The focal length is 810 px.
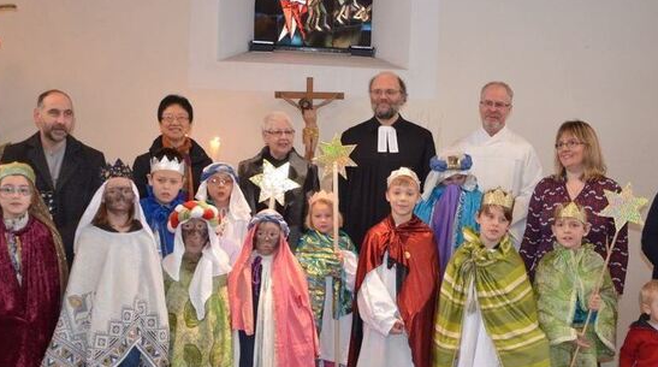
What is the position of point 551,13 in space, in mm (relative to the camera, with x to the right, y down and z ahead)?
(2042, -1555, 7448)

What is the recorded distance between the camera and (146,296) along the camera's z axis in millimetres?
4550

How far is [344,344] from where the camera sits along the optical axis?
5437 mm

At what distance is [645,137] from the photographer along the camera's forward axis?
24.5 ft

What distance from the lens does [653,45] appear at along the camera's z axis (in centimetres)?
744

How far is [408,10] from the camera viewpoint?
752 centimetres

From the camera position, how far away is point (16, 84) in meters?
7.26

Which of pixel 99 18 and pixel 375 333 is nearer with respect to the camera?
pixel 375 333

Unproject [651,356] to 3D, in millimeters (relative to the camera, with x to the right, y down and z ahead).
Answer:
(1902, 1022, 4751)

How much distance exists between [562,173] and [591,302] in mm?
927

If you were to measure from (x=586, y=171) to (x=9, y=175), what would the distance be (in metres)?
3.36

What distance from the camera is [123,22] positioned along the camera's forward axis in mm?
7282

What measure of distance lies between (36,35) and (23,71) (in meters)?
0.34

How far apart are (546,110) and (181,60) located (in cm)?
339

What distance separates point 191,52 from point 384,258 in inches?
134

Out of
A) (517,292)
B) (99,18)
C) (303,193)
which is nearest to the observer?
(517,292)

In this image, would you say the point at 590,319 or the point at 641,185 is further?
the point at 641,185

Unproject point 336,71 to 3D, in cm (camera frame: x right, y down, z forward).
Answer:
(7, -103, 749)

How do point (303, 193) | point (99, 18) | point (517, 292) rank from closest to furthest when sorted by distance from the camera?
1. point (517, 292)
2. point (303, 193)
3. point (99, 18)

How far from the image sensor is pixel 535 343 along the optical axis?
14.8 feet

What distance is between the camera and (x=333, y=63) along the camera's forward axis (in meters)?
7.56

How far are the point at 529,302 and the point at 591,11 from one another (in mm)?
3863

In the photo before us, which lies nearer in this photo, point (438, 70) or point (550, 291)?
point (550, 291)
